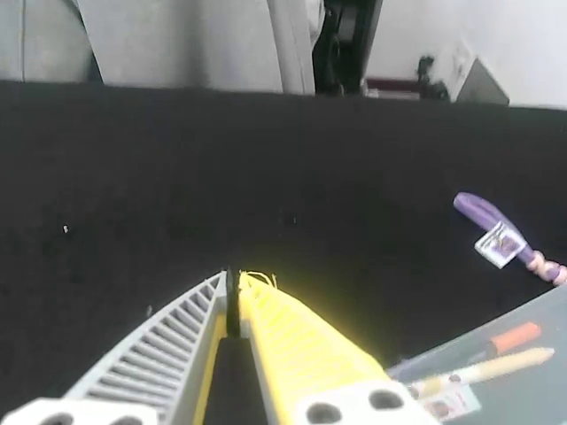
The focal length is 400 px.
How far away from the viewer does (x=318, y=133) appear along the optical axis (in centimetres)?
44.4

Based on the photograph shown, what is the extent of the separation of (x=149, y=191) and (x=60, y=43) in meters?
0.355

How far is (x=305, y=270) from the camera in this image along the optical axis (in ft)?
1.094

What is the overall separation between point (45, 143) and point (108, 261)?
0.183 metres

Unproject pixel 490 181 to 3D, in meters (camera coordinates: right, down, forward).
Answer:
(0.220, -0.025, 0.412)

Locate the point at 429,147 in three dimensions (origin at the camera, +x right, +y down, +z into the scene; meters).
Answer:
(0.168, -0.064, 0.437)

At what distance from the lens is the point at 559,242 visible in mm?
365

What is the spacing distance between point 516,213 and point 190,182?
0.315 m

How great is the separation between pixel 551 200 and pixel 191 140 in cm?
37.2

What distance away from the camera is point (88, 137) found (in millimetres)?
437

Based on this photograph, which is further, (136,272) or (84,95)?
(84,95)

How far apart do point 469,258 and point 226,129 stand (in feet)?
0.908

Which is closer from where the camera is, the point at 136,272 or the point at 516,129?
the point at 136,272

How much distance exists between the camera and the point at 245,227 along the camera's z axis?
1.179ft

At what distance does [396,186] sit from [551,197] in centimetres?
15.6

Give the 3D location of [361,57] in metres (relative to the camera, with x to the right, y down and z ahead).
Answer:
(0.283, -0.488, 1.322)

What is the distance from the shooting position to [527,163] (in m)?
0.434

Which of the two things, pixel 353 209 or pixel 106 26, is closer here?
pixel 353 209

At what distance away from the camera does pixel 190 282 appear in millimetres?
324

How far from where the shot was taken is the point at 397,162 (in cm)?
42.1

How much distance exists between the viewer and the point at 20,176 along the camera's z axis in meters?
0.395
